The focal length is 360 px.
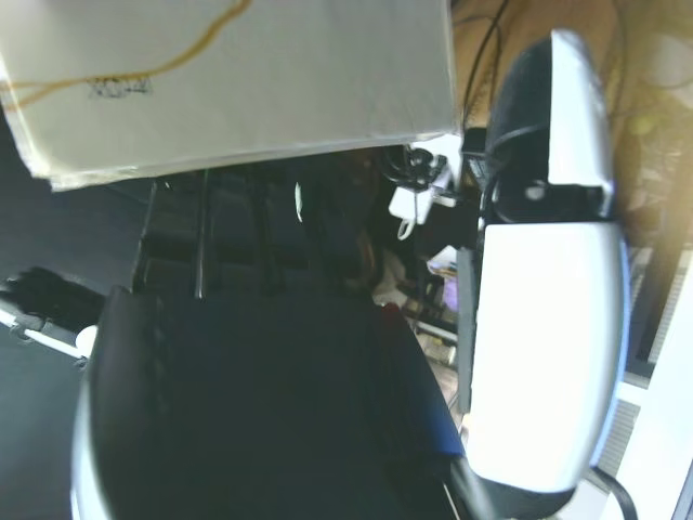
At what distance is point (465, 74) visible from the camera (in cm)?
58.1

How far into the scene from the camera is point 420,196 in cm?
74.9
